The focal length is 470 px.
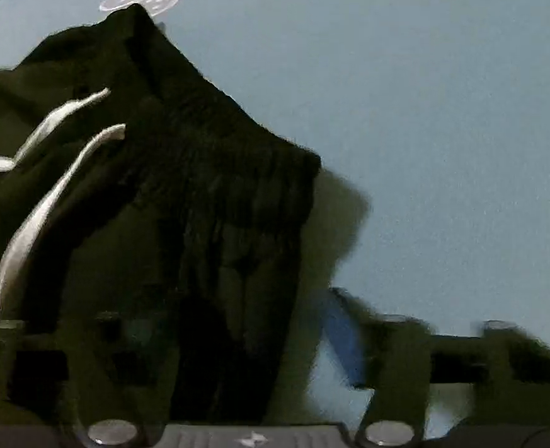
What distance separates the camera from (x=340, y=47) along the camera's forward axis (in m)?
0.258

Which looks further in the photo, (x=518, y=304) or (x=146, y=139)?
(x=146, y=139)

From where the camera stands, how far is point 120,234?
0.557 ft

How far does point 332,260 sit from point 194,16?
0.801ft

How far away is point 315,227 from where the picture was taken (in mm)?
195

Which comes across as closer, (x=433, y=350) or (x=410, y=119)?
(x=433, y=350)

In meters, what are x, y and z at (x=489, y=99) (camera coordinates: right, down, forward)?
(0.105, -0.058, 0.205)

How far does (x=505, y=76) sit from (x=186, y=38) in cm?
21.8

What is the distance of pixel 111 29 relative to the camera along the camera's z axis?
0.292 m

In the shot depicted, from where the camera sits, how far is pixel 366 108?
0.224 m

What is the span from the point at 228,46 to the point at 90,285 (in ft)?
0.639

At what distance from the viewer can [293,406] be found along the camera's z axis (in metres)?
0.149

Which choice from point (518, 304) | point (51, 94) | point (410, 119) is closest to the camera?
point (518, 304)

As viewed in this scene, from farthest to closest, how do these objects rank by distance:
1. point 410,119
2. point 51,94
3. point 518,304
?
point 51,94 > point 410,119 > point 518,304

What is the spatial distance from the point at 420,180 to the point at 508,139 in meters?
0.047

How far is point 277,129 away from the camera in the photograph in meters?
0.234

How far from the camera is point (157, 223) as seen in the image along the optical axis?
0.555 ft

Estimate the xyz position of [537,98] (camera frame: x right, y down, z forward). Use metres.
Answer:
(0.128, -0.058, 0.196)

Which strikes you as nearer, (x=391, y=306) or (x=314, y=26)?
(x=391, y=306)

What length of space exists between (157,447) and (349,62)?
23.3 centimetres

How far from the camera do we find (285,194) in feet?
0.527

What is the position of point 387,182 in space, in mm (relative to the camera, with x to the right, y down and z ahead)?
(48, -17, 196)

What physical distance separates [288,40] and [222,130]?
0.123 m
